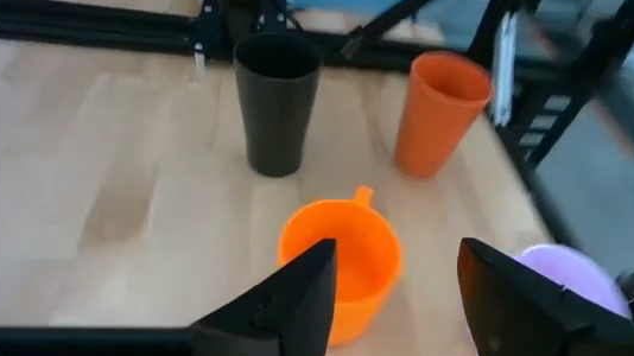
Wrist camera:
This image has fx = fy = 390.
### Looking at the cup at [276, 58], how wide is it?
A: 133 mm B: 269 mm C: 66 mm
C

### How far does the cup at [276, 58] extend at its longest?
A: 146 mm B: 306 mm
A

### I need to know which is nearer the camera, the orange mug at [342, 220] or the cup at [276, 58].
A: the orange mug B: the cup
A

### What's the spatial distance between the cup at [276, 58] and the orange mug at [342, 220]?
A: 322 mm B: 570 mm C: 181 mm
C

